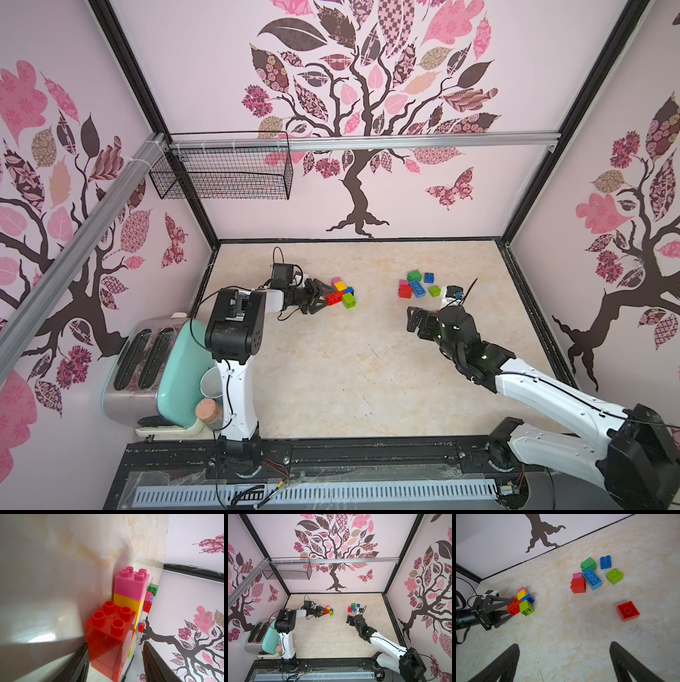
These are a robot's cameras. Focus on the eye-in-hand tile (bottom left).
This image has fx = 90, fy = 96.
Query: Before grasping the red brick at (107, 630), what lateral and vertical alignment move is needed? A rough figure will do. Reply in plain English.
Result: Depth aside, aligning with the red brick at (107, 630) needs a move of 0.01 m left and 0.03 m up.
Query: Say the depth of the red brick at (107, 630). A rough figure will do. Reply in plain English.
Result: The distance between the lens and the red brick at (107, 630) is 0.07 m.
